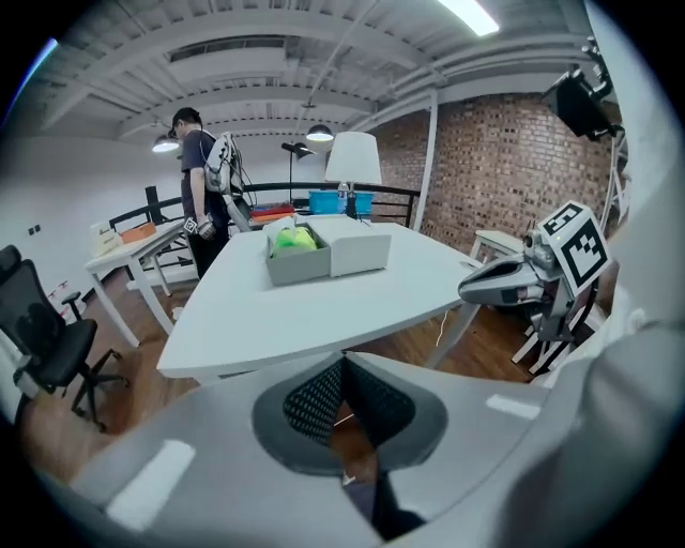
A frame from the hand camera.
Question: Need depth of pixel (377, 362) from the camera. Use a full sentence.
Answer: The scene depth at pixel (377, 362) is 9.4 centimeters.

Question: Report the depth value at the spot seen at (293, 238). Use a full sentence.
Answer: In this image, the depth of the spot seen at (293, 238) is roughly 32.4 centimeters.

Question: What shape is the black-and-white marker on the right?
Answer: Roughly square.

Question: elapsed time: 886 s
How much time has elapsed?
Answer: 886 s

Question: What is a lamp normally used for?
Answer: It is used to give light.

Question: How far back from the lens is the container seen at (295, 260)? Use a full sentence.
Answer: Relative to the camera, the container seen at (295, 260) sits at a depth of 28.5 centimeters.

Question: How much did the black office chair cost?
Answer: Can't tell from the photo.

